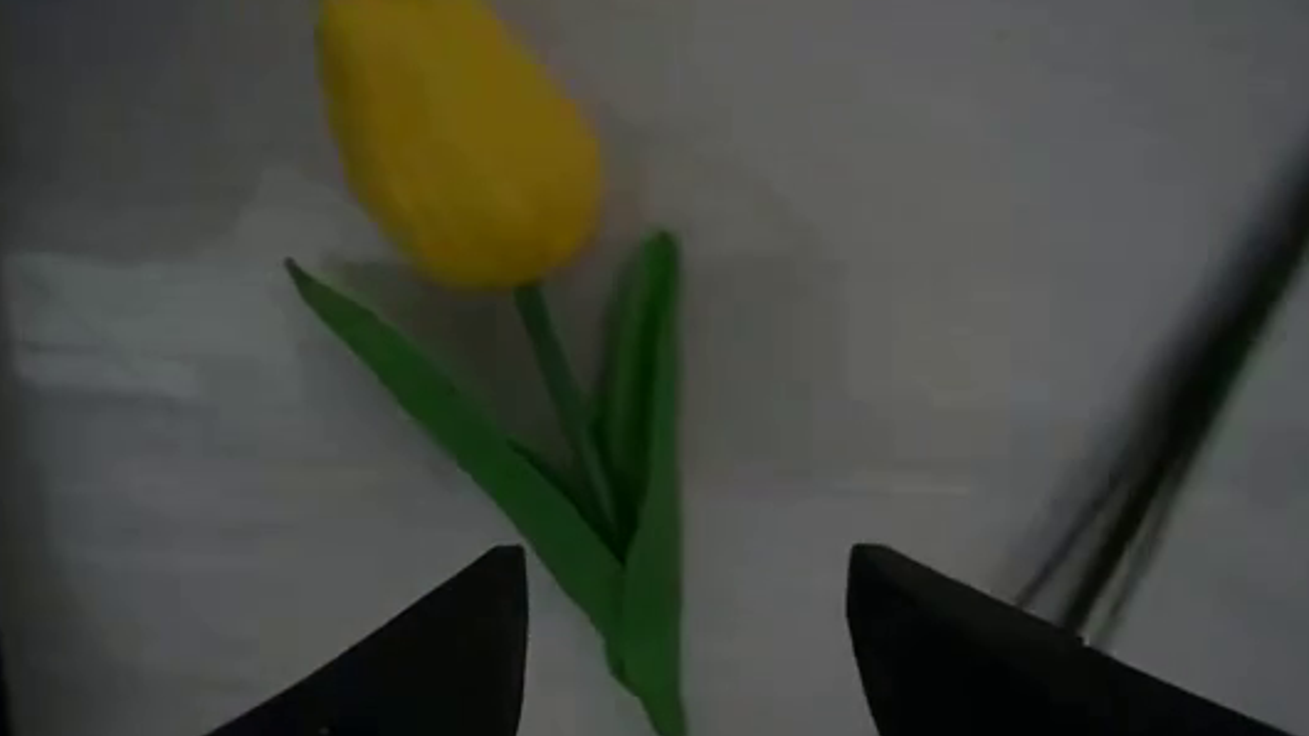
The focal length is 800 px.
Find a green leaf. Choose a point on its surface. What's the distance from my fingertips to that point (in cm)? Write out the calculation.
Where the fingertips would meet: at (694, 577), depth ≈ 11.0 cm
Green leaf: at (534, 505), depth ≈ 16.0 cm
Ahead = object depth − fingertip depth = 16.0 − 11.0 = 5.0 cm
Right of the fingertips ≈ -2.7 cm
Down from the fingertips ≈ -0.6 cm
Straight-line distance = √(ahead² + right² + down²) = √(5.0² + (-2.7)² + (-0.6)²) = 5.7 cm
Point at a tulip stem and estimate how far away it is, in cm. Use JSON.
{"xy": [574, 416], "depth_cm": 15.5}
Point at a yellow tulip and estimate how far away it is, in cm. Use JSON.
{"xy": [463, 137], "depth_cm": 10.7}
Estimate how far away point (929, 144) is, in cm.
14.7
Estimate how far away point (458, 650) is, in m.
0.07
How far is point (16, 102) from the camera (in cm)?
13.1
